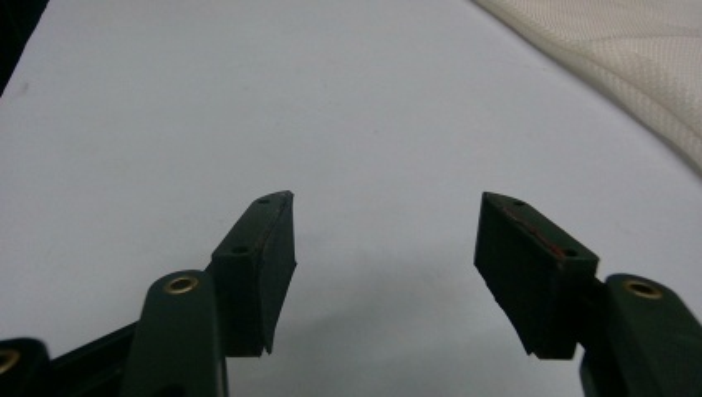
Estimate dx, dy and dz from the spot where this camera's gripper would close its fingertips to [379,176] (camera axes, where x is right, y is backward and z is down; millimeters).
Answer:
(4, -60, -18)

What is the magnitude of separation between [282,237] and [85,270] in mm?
85

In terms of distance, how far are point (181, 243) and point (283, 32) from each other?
0.642 feet

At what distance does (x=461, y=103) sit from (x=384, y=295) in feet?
0.487

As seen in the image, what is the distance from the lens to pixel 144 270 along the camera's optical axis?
12.6 centimetres

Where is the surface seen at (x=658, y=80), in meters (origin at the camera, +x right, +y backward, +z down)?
(0.197, -0.228, -0.076)

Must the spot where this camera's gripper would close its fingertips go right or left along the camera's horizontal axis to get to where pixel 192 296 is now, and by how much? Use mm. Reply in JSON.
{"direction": "left", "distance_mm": 37}

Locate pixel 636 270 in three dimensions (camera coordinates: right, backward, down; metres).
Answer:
(0.122, -0.152, 0.031)

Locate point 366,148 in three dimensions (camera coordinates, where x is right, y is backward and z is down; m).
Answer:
(0.008, -0.186, -0.026)

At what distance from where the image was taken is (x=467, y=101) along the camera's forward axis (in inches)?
9.06

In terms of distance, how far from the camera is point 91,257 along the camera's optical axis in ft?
0.416

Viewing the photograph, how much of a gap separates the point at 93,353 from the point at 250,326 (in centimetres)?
2.6

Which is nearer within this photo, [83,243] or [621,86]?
[83,243]

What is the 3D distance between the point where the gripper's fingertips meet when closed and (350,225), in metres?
0.038

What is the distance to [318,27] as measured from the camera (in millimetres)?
281

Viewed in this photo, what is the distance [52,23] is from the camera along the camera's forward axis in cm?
23.6

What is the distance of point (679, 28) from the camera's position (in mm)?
367

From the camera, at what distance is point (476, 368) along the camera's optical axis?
11.6cm

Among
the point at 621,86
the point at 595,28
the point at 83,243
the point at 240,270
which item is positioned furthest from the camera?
the point at 595,28

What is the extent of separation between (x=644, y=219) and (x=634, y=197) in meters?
0.015

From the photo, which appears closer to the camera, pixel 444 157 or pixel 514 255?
pixel 514 255

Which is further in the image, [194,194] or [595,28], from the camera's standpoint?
[595,28]

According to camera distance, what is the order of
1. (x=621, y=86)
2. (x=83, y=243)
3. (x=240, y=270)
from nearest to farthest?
1. (x=240, y=270)
2. (x=83, y=243)
3. (x=621, y=86)

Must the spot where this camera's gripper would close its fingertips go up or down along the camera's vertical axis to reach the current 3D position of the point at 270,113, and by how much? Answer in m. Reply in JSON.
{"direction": "up", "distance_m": 0.054}

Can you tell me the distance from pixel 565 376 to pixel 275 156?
14.4cm

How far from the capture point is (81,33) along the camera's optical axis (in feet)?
0.760

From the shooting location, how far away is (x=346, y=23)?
11.50 inches
